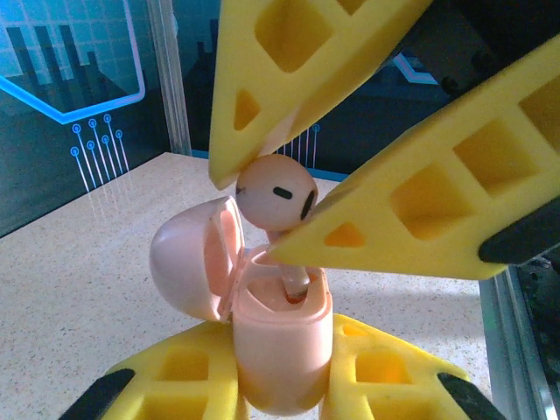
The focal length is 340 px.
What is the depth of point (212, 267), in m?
0.070
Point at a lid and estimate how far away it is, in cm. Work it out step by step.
Position in the image: (197, 248)
Endpoints: (151, 242), (239, 263)
Size in pixels = √((239 − 151)² + (263 − 242)²) = 90 px
True size ≈ 1.9 cm
Depth = focal length × true size / size in pixels = 340 × 1.9 / 90 = 7.2 cm
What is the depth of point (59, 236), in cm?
54.8
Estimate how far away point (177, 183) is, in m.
0.714
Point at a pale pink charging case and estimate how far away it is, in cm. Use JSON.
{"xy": [205, 275], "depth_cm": 6.6}
